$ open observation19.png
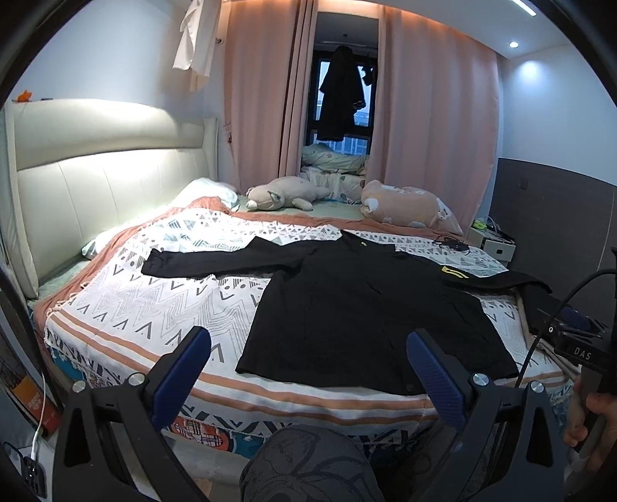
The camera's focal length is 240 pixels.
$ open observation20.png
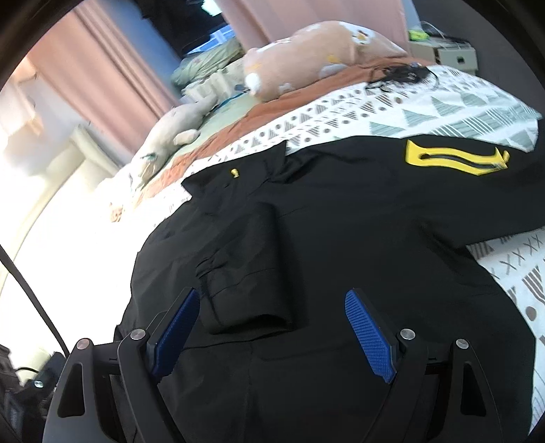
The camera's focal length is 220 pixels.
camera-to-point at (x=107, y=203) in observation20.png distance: 0.95 m.
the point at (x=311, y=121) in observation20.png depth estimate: 0.48 m.
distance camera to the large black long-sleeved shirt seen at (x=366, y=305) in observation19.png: 0.57 m.
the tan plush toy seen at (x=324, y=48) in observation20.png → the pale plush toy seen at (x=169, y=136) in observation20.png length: 0.78 m.
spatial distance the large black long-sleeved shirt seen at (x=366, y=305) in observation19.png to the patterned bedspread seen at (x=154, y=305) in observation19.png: 0.52 m.
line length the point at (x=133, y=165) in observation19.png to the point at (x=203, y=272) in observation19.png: 0.78 m.
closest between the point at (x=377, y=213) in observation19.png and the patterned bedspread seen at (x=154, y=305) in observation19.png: The patterned bedspread seen at (x=154, y=305) in observation19.png.
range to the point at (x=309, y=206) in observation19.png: 1.53 m.
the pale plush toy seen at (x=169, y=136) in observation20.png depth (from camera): 0.91 m.
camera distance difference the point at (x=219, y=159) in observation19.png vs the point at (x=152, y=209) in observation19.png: 0.78 m.
